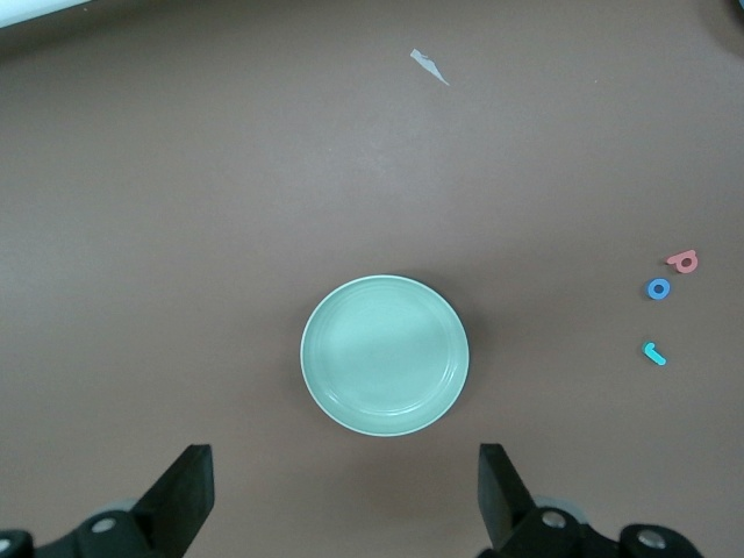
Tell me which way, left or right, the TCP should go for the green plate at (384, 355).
right
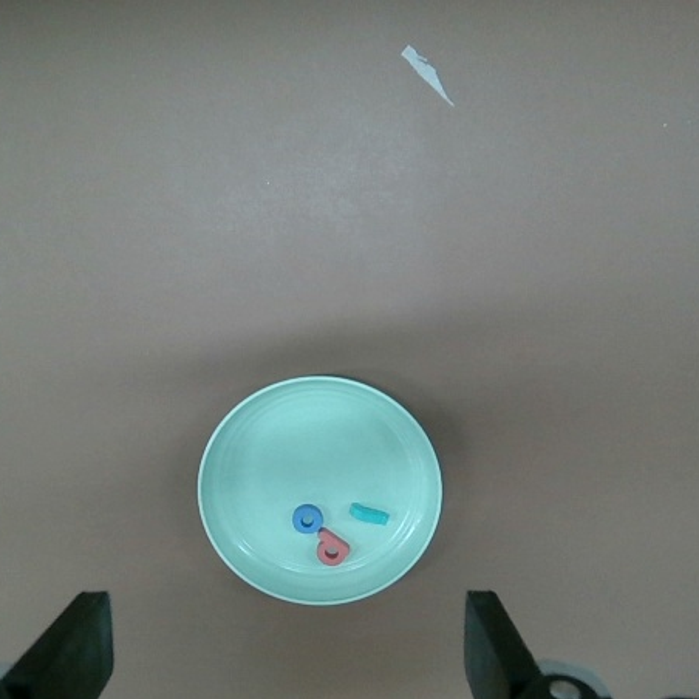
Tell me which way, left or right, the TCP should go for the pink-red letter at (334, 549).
right
